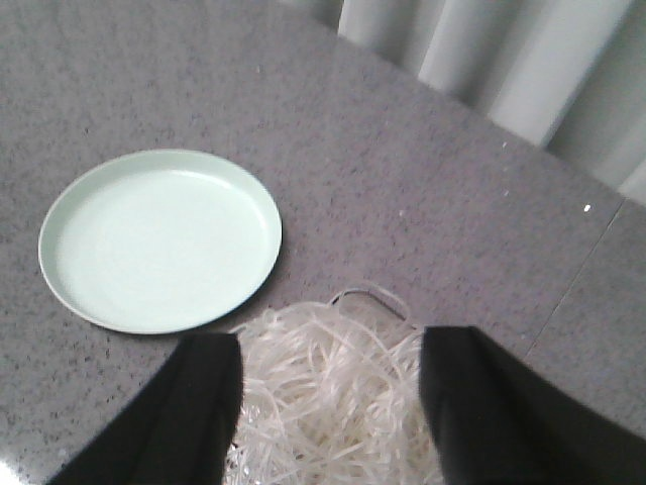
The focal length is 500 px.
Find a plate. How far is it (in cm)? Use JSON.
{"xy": [159, 239], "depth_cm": 41.6}
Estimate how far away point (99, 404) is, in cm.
33.2
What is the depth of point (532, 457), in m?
0.072
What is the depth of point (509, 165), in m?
0.541
